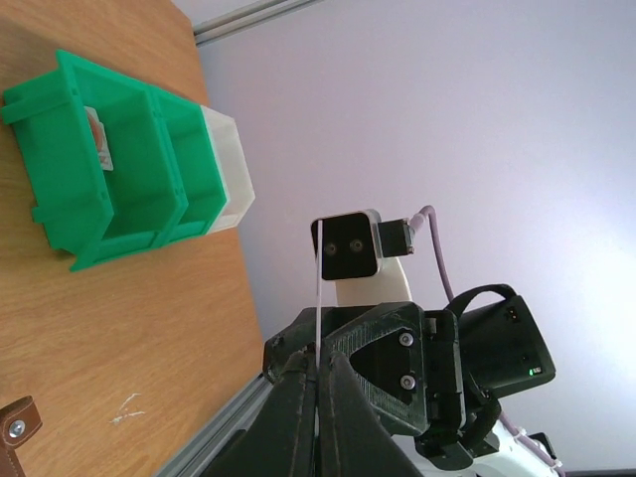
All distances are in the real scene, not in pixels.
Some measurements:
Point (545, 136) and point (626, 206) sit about 176 millimeters from each other.
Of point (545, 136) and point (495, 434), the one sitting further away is point (545, 136).
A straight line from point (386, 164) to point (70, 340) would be 576 millimeters long.
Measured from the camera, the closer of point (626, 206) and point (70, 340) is point (70, 340).
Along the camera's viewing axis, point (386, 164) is 739 millimeters out.
